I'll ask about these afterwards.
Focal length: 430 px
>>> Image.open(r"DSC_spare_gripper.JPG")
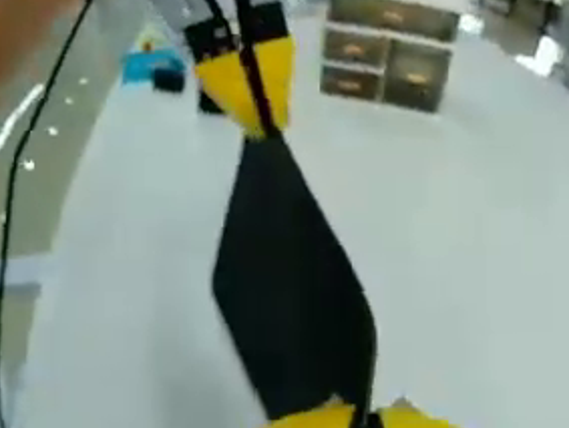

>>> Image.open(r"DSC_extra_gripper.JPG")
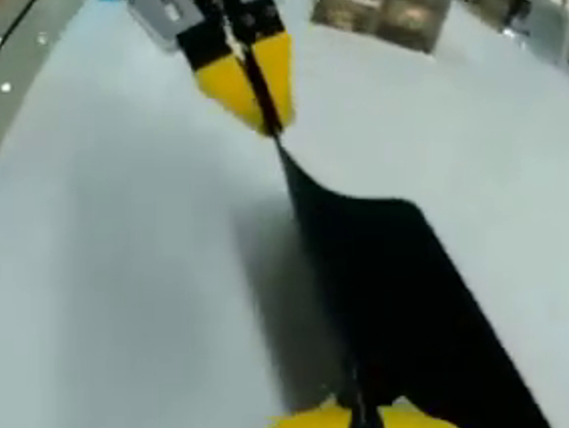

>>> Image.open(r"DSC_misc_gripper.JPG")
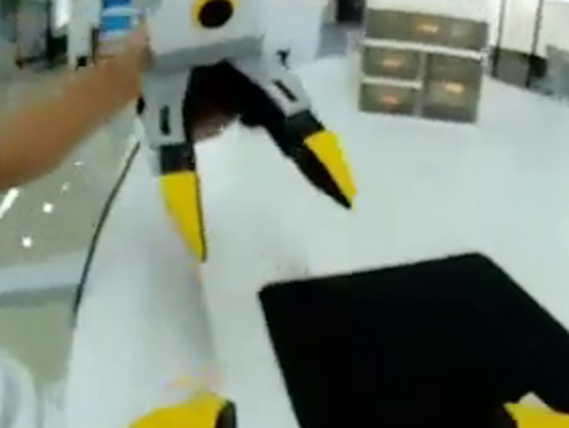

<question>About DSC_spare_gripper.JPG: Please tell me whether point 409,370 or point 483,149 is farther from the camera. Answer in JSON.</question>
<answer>{"answer": "point 483,149"}</answer>
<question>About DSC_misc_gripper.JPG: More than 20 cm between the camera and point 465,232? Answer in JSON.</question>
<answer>{"answer": true}</answer>
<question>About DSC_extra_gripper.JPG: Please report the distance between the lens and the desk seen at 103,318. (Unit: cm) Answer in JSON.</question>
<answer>{"answer_cm": 22.2}</answer>
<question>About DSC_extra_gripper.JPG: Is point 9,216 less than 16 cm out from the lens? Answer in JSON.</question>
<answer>{"answer": false}</answer>
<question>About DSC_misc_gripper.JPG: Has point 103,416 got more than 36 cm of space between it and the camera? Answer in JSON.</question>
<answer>{"answer": false}</answer>
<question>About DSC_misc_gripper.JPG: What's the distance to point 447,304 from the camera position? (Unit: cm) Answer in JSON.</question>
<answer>{"answer_cm": 29.3}</answer>
